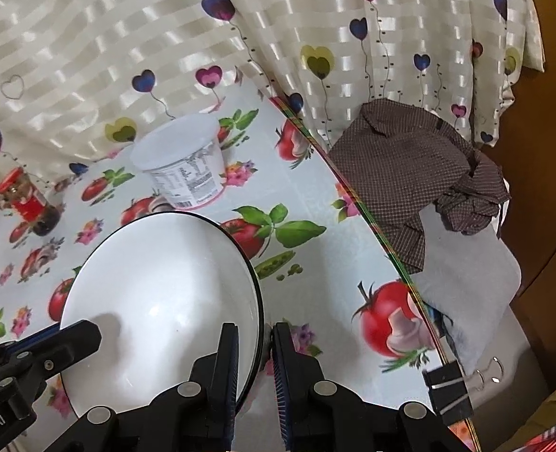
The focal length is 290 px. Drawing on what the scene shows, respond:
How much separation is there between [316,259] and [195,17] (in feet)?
1.550

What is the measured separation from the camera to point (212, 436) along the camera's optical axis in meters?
0.059

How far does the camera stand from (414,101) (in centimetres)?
64.7

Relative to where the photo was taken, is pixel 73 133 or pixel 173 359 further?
pixel 73 133

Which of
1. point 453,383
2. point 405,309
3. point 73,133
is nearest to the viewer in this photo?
point 453,383

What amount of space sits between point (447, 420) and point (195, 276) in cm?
21.0

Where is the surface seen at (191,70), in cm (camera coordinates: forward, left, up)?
(48.7, 15.6, 30.0)

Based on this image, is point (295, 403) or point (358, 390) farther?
point (358, 390)

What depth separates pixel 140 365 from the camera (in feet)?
0.487

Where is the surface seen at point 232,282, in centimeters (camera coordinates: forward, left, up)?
(13.9, 2.2, -2.7)

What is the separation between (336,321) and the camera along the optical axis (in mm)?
235

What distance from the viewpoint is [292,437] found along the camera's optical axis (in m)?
0.062

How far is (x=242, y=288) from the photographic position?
5.27 inches

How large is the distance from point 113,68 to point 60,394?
1.720ft

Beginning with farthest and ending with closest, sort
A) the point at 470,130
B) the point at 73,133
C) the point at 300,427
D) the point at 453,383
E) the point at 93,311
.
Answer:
the point at 470,130, the point at 73,133, the point at 453,383, the point at 93,311, the point at 300,427

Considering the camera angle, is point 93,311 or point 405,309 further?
point 405,309

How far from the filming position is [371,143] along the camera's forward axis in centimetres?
57.8

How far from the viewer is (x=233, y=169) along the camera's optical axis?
41.0 cm

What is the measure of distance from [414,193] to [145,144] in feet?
1.477

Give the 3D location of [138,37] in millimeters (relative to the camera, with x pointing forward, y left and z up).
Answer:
(397, 232, 341)

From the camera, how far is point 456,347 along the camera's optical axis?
44.0cm

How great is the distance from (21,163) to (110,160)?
223 millimetres

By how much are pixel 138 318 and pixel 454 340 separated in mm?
525
